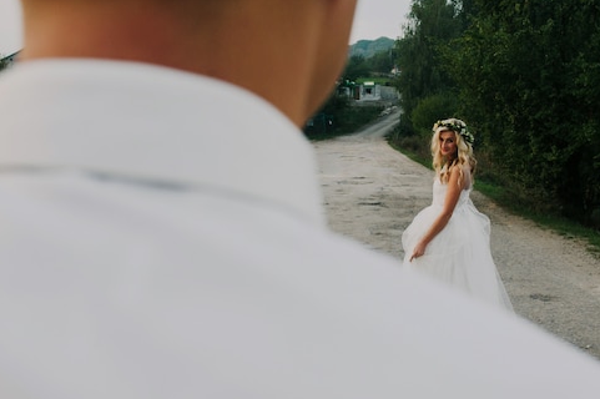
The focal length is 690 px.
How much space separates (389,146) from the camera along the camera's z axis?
36940 mm

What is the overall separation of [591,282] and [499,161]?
7.17 m

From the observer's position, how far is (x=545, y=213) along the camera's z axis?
14944 millimetres

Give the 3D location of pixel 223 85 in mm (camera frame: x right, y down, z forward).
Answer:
(-46, -69, 424)

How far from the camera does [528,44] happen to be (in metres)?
15.2

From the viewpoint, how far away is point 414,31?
1627 inches

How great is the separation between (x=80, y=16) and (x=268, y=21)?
0.12m

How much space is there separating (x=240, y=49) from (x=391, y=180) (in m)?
20.2

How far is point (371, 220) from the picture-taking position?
13262mm

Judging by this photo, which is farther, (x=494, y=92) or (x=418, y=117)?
(x=418, y=117)

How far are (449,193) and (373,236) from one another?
5.29 meters

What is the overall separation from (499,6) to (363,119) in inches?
1766

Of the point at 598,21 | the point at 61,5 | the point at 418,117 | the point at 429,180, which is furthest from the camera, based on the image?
the point at 418,117

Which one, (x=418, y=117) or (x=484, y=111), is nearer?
(x=484, y=111)

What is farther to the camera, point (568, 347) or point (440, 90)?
point (440, 90)

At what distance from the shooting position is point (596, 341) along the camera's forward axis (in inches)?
268

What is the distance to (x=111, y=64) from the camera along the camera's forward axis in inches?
16.2

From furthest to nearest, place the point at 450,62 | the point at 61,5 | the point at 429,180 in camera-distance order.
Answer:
the point at 429,180 → the point at 450,62 → the point at 61,5

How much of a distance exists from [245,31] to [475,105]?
54.2 ft

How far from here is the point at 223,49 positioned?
1.45ft

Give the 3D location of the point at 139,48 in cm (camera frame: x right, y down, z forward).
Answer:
(-10, -9, 42)

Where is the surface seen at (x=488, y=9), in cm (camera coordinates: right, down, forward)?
(449, -453, 1642)

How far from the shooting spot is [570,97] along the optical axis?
14.6m
